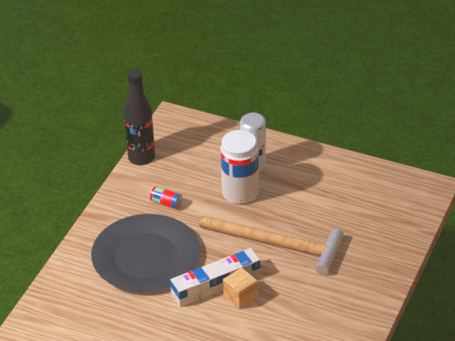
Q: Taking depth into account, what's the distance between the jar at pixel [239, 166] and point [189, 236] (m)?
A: ~0.18 metres
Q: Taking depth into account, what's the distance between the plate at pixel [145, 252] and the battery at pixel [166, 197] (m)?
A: ~0.14 metres
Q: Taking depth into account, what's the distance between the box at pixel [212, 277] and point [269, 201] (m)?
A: ~0.29 metres
